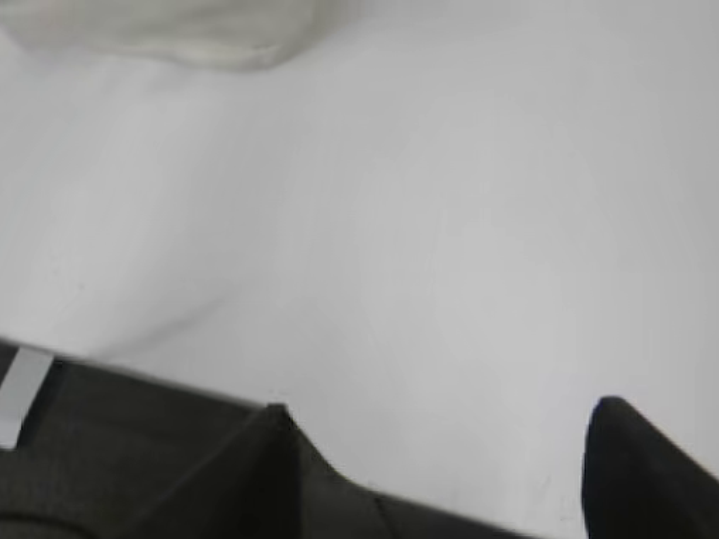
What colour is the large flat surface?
The large flat surface is white.
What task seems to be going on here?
The task isn't clear, as the gripper is just held open over a mostly empty surface.
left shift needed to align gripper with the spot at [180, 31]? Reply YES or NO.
YES
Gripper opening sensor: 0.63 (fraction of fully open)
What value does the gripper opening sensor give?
The gripper opening sensor reads 0.63 of fully open.
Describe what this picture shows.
A blurry view looks down on a mostly bare white surface, with a pale, soft-looking object at the top left, a dark area below the edge and two dark gripper fingers at the bottom.
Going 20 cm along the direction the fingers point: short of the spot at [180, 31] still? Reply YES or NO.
YES
